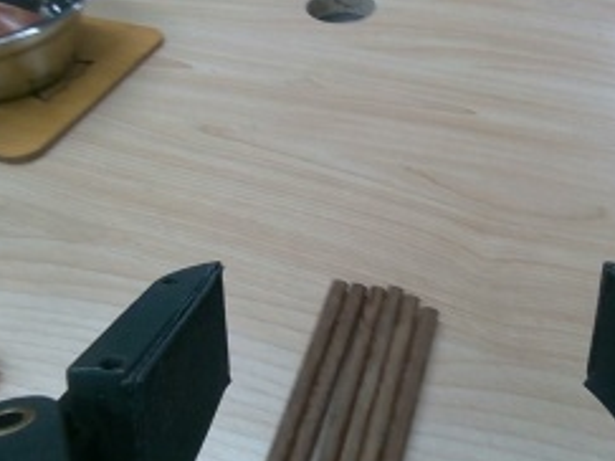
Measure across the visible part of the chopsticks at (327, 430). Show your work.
Physical size ≈ 4.3 cm
Endpoints: (282, 415), (402, 455)
Size in pixels = √((402 - 282)² + (455 - 415)²) = 126 px
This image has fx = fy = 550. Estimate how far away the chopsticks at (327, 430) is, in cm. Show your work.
Depth = focal length × physical size / size in pixels = 550 × 4.3 / 126 = 18.8 cm
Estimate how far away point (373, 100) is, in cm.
31.9
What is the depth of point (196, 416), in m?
0.08
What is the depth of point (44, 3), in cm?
33.8
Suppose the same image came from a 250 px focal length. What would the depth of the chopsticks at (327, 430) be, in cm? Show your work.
Depth = focal length × physical size / size in pixels = 250 × 4.3 / 126 = 8.5 cm
